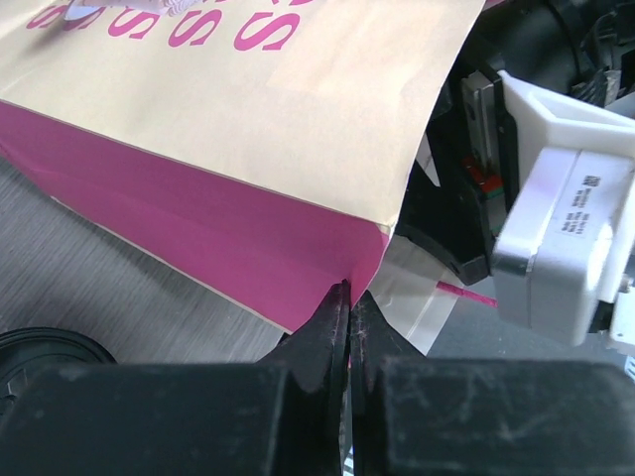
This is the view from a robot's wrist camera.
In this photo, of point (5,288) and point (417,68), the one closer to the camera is point (417,68).
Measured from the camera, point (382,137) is 109 millimeters away.
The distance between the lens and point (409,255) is 218 millimeters.
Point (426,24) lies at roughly 120 millimeters from the camera.
